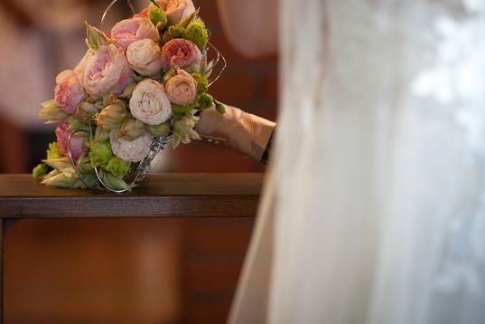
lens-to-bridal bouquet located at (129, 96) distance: 1.55 metres
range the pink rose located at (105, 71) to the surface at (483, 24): 0.42 metres
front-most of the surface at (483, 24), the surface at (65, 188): the surface at (483, 24)
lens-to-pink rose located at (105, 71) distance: 1.53 metres
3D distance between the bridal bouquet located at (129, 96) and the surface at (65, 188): 0.15 metres
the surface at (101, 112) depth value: 1.55 metres
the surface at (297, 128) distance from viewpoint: 1.41 metres
